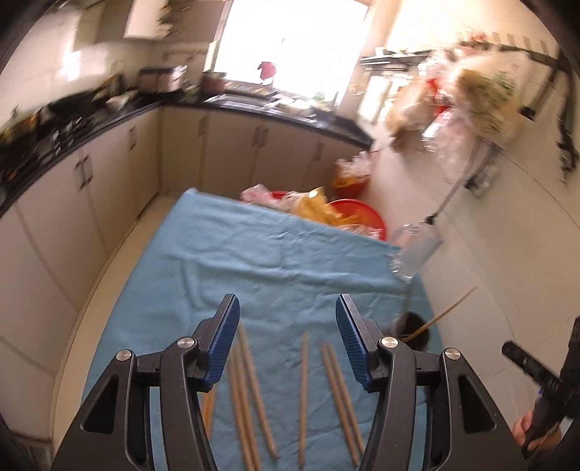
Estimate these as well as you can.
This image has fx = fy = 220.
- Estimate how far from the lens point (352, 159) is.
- In camera coordinates, point (352, 159) has a depth of 1.388 meters.
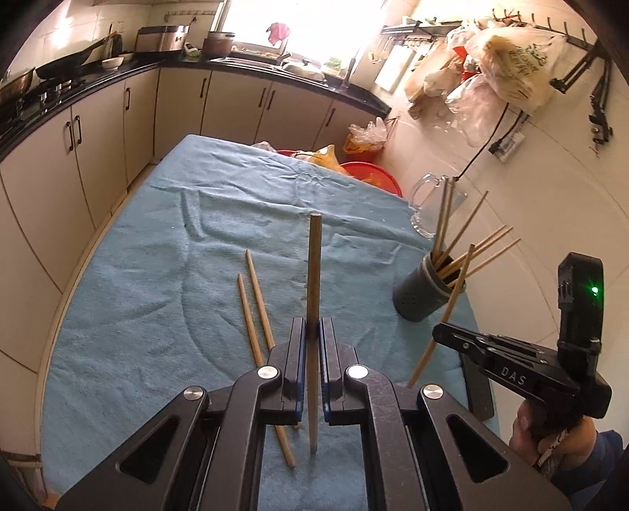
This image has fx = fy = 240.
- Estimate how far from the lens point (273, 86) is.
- In camera coordinates, point (273, 86) has a depth of 1.096 meters.
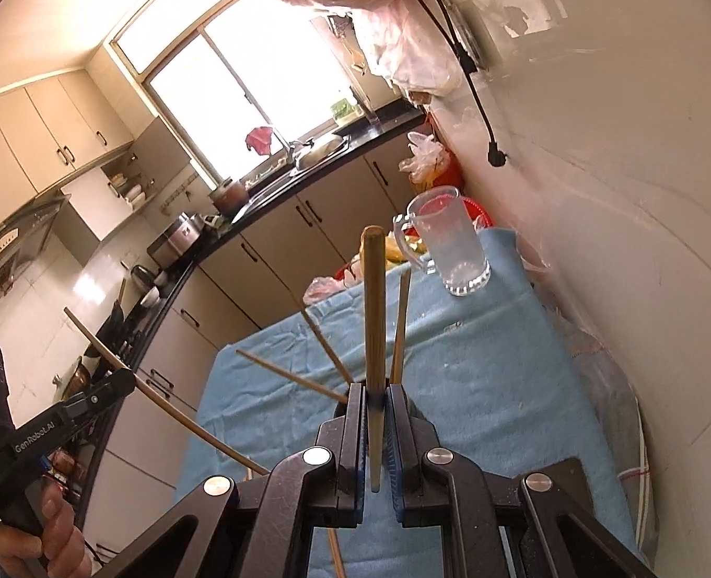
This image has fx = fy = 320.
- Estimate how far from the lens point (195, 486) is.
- In camera coordinates, point (195, 486) has a depth of 0.466 meters.
